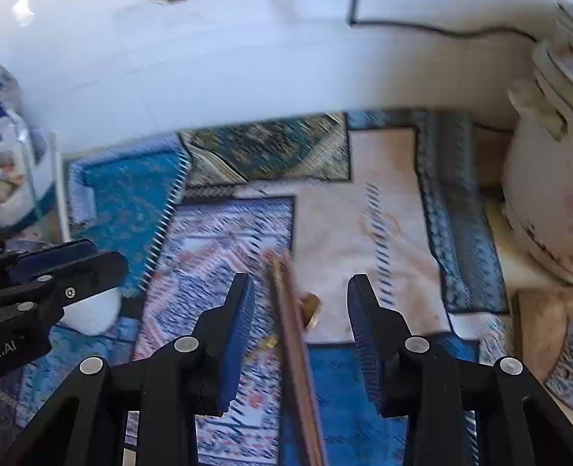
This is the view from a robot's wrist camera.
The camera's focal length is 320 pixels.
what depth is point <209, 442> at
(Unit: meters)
0.25
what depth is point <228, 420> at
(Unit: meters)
0.27
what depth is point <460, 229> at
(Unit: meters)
0.35
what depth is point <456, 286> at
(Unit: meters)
0.30
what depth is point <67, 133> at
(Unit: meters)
0.46
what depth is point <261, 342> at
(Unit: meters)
0.31
